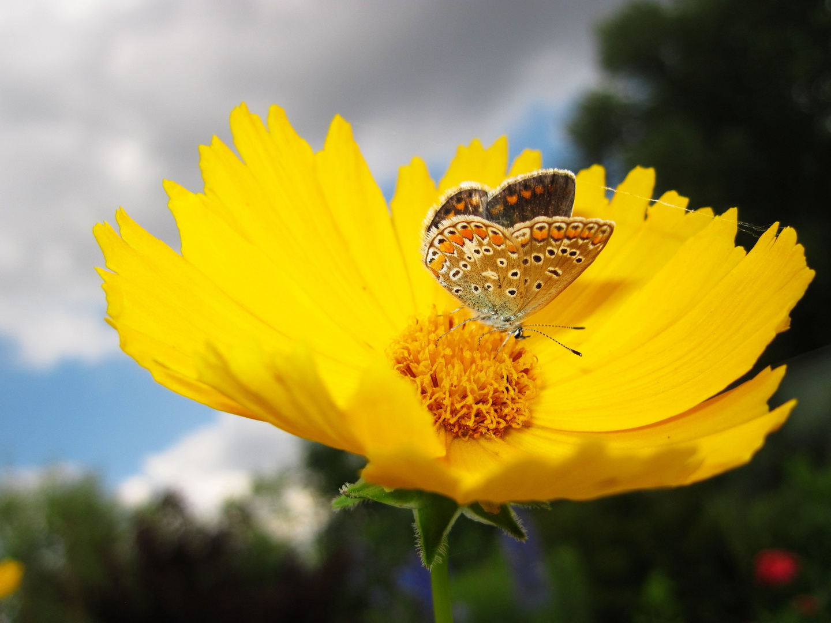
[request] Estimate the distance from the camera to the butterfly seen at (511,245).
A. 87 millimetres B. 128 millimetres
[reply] A.
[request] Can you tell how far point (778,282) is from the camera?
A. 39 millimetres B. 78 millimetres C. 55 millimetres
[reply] B.
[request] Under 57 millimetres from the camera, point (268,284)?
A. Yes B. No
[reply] B.
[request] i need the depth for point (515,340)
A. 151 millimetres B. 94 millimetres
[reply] B.
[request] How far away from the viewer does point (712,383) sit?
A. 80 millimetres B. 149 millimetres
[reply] A.
